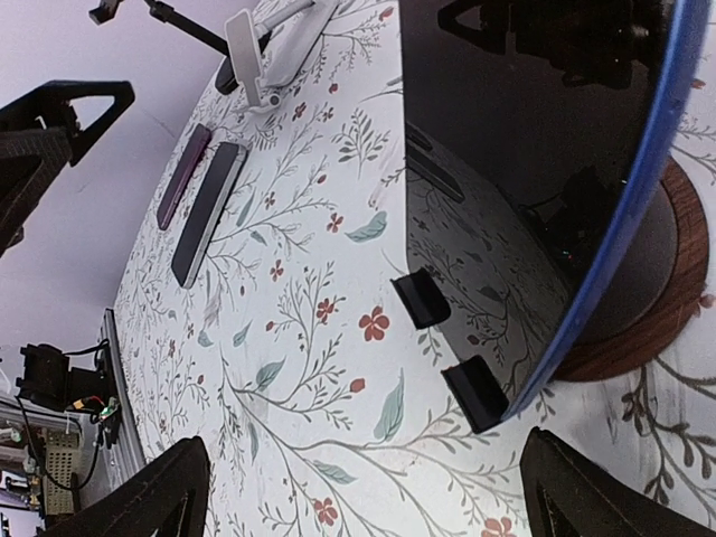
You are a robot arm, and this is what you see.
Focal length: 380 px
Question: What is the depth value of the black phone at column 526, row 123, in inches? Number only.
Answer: 2.1

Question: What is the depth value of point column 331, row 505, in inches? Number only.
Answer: 6.2

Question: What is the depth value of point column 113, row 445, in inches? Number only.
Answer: 16.6

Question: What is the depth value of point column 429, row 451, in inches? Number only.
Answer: 5.3

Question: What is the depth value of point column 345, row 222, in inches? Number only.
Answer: 8.2

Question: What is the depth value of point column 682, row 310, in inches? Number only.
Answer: 3.3

